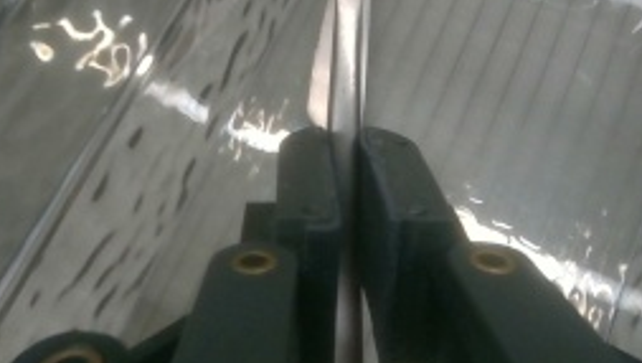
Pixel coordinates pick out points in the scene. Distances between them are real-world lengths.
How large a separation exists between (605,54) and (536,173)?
0.056 metres

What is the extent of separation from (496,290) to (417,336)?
0.017 metres

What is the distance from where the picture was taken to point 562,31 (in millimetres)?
214

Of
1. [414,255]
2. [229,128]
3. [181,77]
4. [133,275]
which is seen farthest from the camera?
[229,128]

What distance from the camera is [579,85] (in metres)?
0.210

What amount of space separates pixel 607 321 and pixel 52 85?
0.199 m

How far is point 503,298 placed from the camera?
62 millimetres

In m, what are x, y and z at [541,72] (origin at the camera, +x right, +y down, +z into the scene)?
(0.084, -0.042, 0.211)

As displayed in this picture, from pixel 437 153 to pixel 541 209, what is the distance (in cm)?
4.1

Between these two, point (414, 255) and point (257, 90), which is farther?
point (257, 90)

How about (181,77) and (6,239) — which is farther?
(6,239)

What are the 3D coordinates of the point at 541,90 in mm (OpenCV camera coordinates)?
(83, -35, 210)

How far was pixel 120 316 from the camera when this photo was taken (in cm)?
19.2

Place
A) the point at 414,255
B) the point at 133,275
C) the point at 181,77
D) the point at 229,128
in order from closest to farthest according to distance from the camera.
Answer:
1. the point at 414,255
2. the point at 181,77
3. the point at 133,275
4. the point at 229,128

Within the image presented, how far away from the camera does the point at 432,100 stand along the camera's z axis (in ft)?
0.690

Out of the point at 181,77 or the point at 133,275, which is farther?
the point at 133,275

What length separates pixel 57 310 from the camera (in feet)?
0.490

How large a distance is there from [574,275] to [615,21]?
0.100m

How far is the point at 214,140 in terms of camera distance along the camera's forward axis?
0.668 ft

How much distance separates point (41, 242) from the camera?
13.0 cm

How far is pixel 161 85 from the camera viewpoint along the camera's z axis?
148 millimetres

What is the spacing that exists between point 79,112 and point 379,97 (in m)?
0.112

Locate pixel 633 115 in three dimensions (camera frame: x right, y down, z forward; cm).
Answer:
(11.5, -2.5, 20.7)
